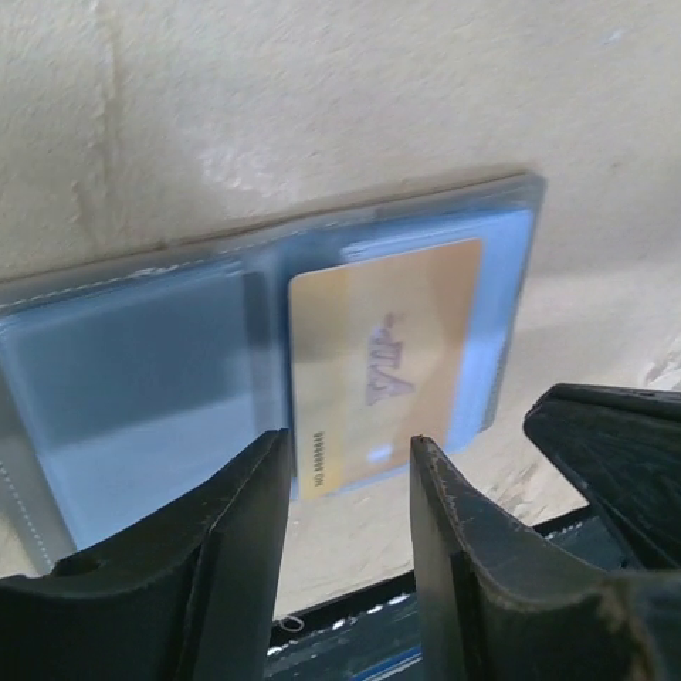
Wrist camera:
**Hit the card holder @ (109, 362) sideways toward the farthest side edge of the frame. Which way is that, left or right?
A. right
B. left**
A

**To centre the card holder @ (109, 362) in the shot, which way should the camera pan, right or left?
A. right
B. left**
B

